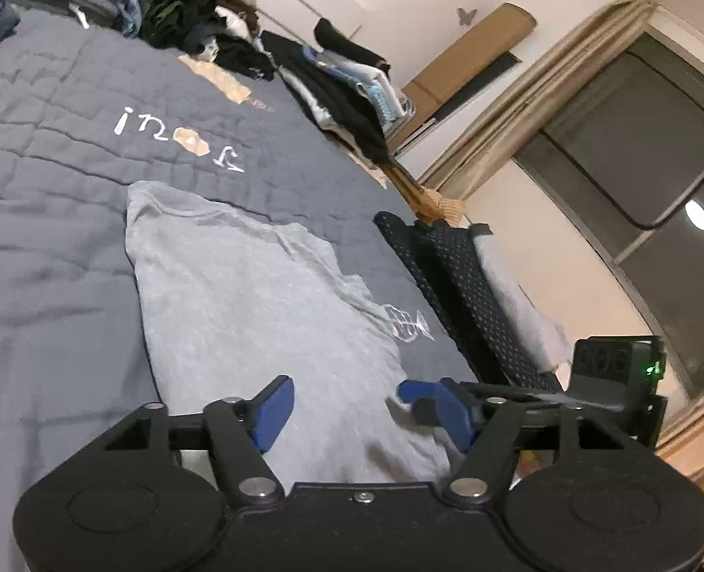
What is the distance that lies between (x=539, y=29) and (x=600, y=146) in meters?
0.802

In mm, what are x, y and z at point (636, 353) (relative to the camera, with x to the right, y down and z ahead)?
(199, 46, 192)

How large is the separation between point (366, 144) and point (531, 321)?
73.3 centimetres

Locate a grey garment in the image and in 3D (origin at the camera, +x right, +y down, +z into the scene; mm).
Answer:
(258, 306), at (-63, 14, 238)

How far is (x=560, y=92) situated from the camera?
4.341 feet

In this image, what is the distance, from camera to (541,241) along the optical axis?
1478 millimetres

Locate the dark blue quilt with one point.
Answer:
[51,277]

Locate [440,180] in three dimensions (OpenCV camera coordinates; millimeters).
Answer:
(436, -525, 1702)

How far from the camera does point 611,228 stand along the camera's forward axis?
132.5 centimetres

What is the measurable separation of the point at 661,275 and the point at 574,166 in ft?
2.197

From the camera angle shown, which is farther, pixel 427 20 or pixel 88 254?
pixel 427 20

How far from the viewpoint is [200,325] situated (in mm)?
178

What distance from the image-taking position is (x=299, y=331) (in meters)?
0.247

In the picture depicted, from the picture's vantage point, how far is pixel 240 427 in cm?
8.7

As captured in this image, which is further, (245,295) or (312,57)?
(312,57)

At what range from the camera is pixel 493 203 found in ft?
5.310

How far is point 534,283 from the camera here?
1.485 meters

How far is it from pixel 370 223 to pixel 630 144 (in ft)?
5.099

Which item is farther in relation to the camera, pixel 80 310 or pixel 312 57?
pixel 312 57
